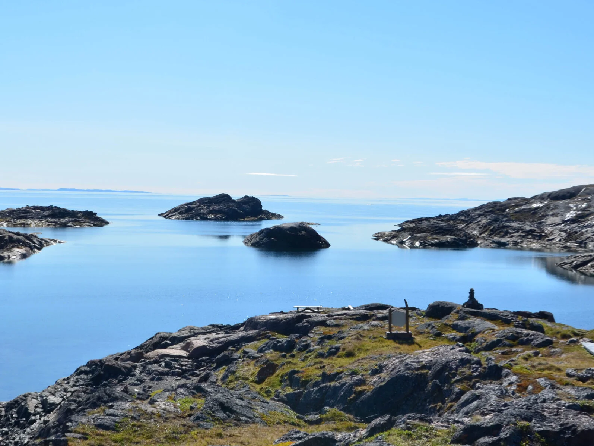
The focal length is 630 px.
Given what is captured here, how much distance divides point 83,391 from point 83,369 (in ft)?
19.2

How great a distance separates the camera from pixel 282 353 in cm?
4109

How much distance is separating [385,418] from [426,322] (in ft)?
71.4

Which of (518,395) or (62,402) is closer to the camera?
(518,395)

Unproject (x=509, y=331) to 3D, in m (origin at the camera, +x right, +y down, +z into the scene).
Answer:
(12.54, 6.45, 38.62)

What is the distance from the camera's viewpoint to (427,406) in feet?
93.7

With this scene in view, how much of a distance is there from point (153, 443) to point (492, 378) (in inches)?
597

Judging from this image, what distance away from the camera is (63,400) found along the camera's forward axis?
3257 cm

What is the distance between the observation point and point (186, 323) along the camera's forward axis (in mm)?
65618

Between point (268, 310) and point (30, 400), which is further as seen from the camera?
point (268, 310)

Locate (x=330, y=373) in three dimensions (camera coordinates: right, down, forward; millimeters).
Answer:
(1755, 8079, 33950)

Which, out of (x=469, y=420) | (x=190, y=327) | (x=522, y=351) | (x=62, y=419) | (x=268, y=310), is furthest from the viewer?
(x=268, y=310)

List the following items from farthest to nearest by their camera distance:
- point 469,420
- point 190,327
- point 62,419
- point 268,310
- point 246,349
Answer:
point 268,310 > point 190,327 > point 246,349 > point 62,419 > point 469,420

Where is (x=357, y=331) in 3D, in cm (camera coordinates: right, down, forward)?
(392, 714, 4191)

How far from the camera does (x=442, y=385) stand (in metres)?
29.2

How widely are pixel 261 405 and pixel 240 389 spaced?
8.49ft

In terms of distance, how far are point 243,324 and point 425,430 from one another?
30.8 m

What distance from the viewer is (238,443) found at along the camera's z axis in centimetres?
2543

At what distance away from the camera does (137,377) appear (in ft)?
125

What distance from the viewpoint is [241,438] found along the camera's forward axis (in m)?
26.0

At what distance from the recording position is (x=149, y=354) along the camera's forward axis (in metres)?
43.3

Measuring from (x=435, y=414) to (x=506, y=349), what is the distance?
32.0ft

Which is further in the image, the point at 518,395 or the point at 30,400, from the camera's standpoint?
the point at 30,400
